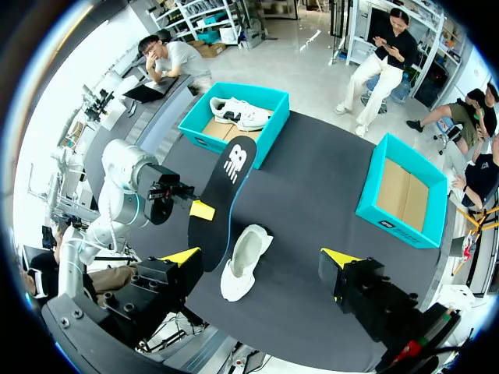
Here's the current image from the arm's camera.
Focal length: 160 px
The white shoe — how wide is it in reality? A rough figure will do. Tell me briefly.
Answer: Probably around 8cm.
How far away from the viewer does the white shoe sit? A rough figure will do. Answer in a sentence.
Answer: It's 46cm away.
